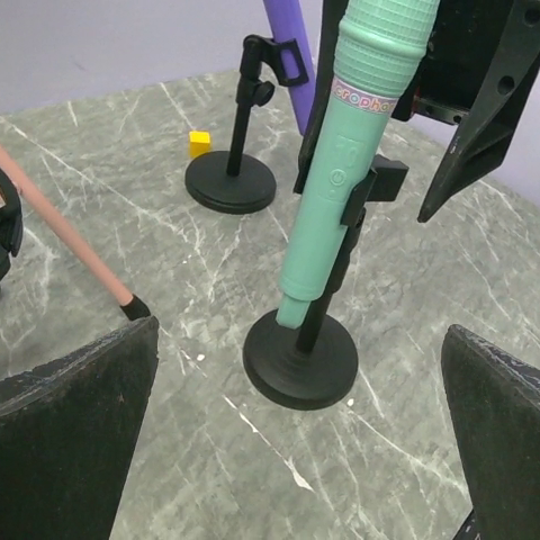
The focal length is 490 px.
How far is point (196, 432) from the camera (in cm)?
39.3
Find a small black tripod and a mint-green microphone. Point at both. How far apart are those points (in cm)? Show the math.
Small black tripod: at (230, 180), depth ≈ 60.7 cm
Mint-green microphone: at (385, 25), depth ≈ 22.3 cm
Gap in the image plane ≈ 14.2 cm
Depth gap = 60.7 - 22.3 = 38.4 cm
Total distance = sqrt(gap in the image plane^2 + depth gap^2) = sqrt(14.2^2 + 38.4^2) = 40.9 cm
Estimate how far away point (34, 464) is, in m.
0.08
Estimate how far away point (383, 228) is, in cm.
63.8
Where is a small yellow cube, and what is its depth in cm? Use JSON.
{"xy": [199, 137], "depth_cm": 64.1}
